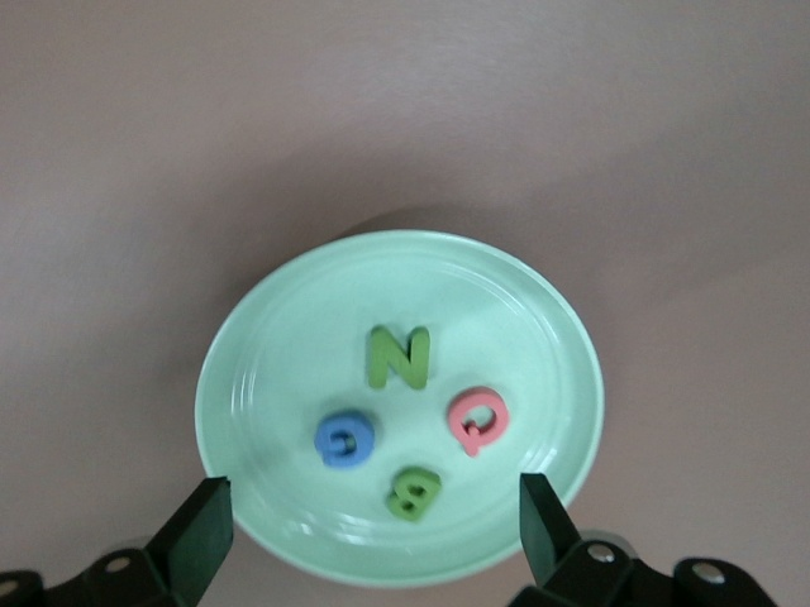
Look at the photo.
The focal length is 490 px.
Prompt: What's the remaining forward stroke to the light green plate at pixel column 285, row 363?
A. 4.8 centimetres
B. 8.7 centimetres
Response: B

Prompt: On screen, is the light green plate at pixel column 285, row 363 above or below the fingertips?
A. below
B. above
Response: B

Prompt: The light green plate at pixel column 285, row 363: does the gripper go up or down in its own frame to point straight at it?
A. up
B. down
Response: A

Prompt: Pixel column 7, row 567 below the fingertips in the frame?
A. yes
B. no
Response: A

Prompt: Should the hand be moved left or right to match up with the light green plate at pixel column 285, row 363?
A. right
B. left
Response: B

